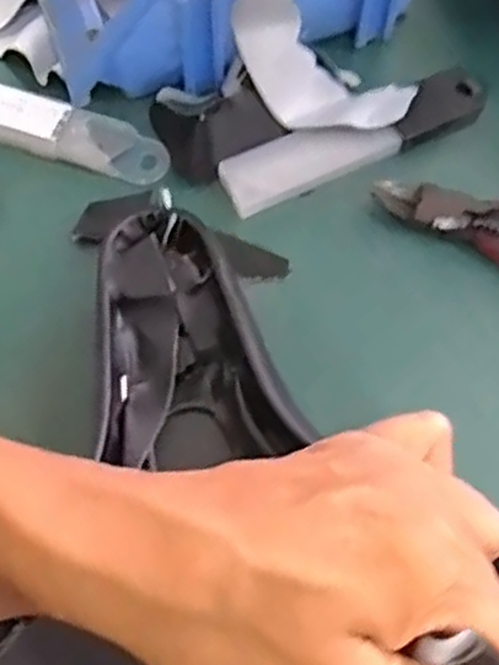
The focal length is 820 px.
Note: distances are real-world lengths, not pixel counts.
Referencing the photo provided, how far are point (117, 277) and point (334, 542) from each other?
14.5 centimetres

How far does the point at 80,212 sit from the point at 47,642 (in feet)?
0.58

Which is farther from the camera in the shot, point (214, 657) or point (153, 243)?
point (153, 243)

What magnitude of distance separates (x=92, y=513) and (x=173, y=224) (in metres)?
0.14

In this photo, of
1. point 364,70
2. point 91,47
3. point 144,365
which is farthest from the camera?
point 364,70

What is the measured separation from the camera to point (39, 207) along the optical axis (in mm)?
356

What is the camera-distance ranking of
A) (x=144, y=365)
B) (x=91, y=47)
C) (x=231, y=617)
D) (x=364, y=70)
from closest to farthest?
(x=231, y=617)
(x=144, y=365)
(x=91, y=47)
(x=364, y=70)

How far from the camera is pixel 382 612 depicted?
0.19 m

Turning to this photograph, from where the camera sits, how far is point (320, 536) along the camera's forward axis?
19.2 centimetres

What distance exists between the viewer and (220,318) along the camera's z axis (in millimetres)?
303

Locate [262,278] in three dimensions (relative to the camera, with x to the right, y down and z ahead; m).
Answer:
(0.005, -0.023, 0.347)

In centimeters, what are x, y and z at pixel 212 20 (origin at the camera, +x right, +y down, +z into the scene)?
(-1.6, -13.0, 33.0)

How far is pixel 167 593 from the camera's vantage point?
0.613 feet

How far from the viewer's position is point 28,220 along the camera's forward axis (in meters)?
0.35

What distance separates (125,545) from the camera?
0.19 meters

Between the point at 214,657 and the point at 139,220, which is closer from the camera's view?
the point at 214,657

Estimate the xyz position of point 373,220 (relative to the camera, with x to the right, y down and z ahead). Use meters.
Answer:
(0.054, -0.049, 0.355)

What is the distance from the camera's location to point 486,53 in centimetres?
40.2

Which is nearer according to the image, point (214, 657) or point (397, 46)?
point (214, 657)

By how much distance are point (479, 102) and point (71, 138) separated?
18.5 cm

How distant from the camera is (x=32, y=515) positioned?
0.20 meters

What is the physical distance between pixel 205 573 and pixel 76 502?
3.7 centimetres

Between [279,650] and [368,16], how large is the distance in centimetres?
28.9
